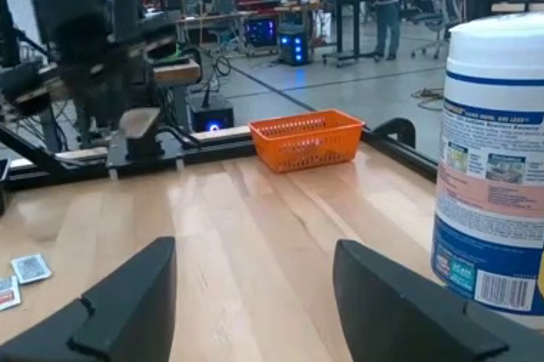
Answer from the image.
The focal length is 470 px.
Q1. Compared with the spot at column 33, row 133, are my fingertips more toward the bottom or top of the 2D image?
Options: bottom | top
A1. bottom

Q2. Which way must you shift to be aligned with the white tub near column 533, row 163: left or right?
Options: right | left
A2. right

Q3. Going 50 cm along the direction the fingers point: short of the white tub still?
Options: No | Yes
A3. No

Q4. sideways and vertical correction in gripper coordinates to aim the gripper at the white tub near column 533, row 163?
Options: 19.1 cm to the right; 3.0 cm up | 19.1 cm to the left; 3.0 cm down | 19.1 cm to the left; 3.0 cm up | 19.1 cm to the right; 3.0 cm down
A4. 19.1 cm to the right; 3.0 cm down

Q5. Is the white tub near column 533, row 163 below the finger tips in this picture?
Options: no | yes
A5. no

